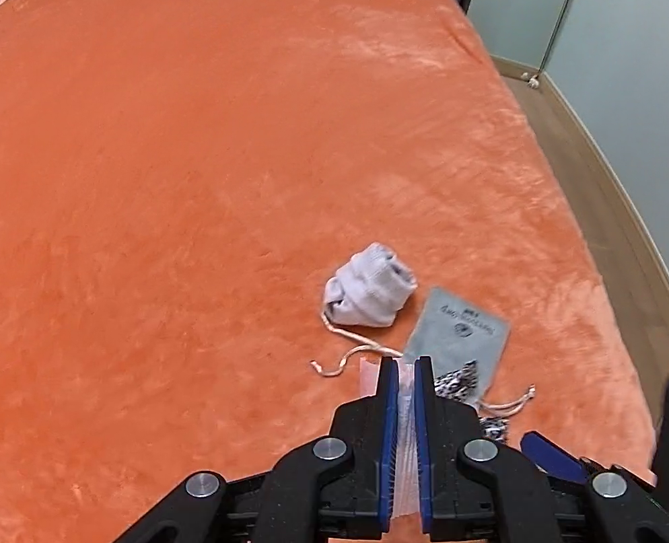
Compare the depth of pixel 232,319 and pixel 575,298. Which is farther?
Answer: Pixel 575,298
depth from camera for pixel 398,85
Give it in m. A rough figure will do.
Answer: 0.56 meters
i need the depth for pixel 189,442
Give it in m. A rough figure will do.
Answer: 0.25 meters
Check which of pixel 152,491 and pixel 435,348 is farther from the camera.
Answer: Pixel 435,348
